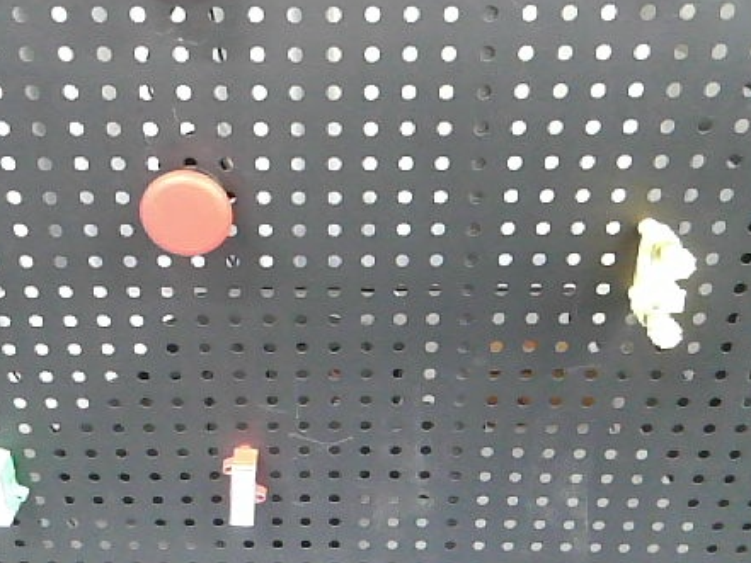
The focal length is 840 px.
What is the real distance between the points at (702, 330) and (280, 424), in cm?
21.4
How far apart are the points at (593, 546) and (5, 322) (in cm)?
33.3
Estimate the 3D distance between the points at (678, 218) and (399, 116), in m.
0.138
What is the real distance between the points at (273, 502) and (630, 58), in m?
0.281
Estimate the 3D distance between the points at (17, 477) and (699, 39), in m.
0.386
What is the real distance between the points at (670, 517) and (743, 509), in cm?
3.8
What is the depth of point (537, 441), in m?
0.432
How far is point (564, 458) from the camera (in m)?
0.437
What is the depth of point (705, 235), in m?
0.386
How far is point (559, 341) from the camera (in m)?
0.407
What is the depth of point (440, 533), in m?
0.461
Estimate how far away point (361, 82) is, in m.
0.351
